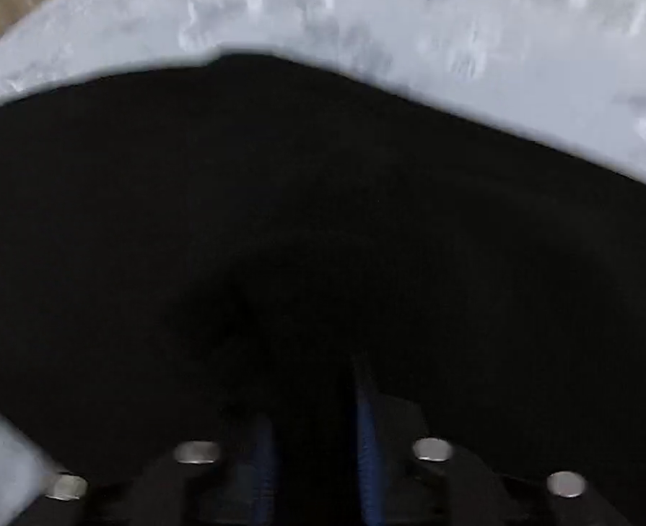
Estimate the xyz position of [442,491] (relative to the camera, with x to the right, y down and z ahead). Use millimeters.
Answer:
(22, 42, 72)

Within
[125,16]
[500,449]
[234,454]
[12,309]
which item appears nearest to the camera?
[234,454]

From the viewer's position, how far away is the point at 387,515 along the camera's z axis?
68mm

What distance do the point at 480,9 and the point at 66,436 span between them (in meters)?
0.369

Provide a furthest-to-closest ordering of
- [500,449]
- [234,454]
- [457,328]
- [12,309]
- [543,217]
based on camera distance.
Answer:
[12,309] → [543,217] → [457,328] → [500,449] → [234,454]

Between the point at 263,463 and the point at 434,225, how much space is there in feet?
0.389

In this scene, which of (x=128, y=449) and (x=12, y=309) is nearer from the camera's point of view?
(x=128, y=449)

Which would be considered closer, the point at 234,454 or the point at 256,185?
the point at 234,454

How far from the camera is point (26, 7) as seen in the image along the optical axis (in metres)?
1.076

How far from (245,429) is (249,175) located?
0.486ft

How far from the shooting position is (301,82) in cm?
25.2

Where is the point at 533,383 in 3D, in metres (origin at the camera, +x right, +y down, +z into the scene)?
(0.070, 0.040, 0.133)

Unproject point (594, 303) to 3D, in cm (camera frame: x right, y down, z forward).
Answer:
(10.0, 1.6, 14.1)

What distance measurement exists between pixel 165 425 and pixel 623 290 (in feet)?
0.591

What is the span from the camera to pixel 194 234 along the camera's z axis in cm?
20.3

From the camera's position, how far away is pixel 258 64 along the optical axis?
0.265 m

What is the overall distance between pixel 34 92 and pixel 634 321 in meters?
0.483

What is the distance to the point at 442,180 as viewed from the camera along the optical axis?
0.611 feet

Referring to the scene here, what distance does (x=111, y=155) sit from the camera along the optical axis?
0.255 metres

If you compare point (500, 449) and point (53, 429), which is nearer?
point (500, 449)

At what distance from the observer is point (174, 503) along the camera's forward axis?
0.064m

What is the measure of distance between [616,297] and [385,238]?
0.094 meters

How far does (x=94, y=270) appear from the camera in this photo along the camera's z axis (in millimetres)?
203
